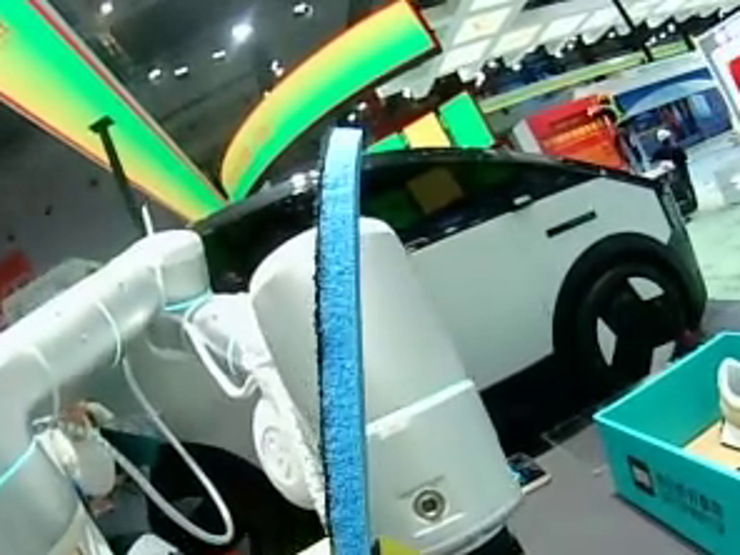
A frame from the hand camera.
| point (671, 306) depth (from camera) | 2.859 m |
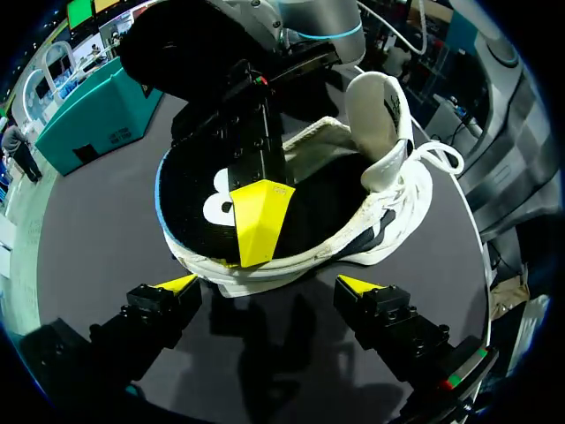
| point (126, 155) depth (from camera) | 0.243 m |
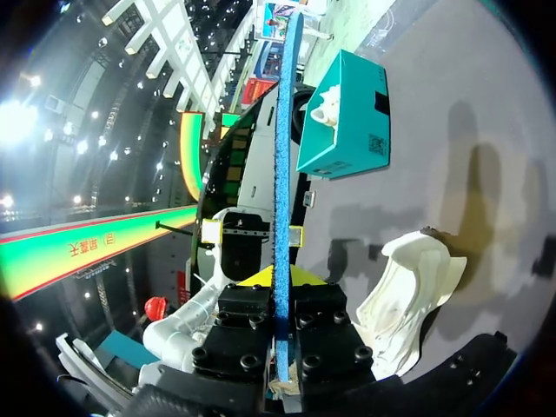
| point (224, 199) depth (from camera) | 2.679 m |
